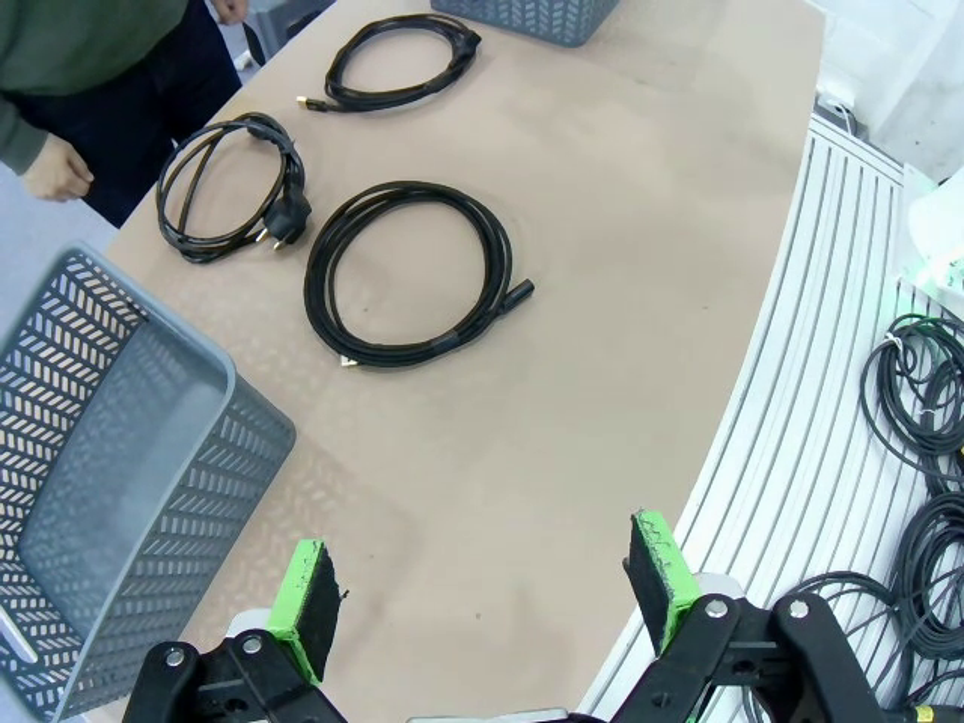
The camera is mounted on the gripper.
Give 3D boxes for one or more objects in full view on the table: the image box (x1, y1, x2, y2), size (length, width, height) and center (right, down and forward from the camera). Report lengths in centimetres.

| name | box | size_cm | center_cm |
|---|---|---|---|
| black power cord | [304, 181, 535, 368] | [17.1, 17.1, 1.8] | [-6.3, -7.8, 43.8] |
| black power cord | [155, 113, 312, 264] | [22.1, 15.2, 3.6] | [-24.8, -17.4, 46.8] |

